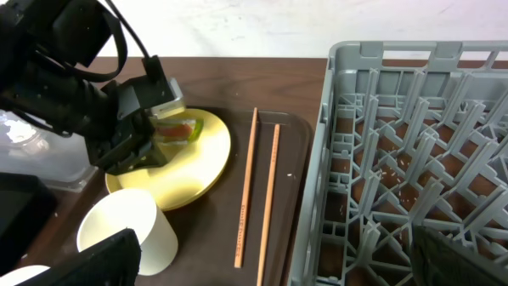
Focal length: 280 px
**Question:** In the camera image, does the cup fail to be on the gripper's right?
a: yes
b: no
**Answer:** a

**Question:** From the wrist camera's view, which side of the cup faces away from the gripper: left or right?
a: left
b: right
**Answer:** a

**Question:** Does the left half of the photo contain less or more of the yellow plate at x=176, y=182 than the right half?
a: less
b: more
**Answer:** b

